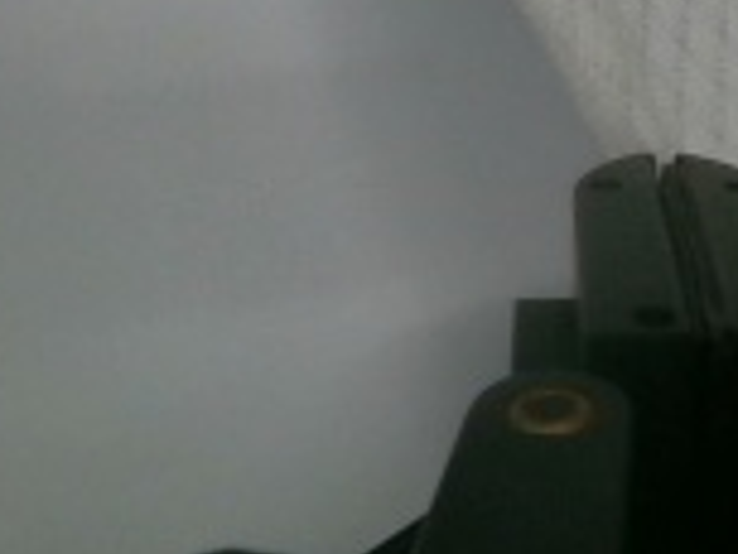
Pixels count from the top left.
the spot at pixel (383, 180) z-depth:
13.5cm
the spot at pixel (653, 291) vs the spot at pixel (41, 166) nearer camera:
the spot at pixel (653, 291)
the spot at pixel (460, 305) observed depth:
13.4cm
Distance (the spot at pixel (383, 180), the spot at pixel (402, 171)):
0.3cm
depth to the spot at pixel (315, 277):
13.2cm
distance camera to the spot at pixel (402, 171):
13.5cm
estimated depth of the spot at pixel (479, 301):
13.4cm
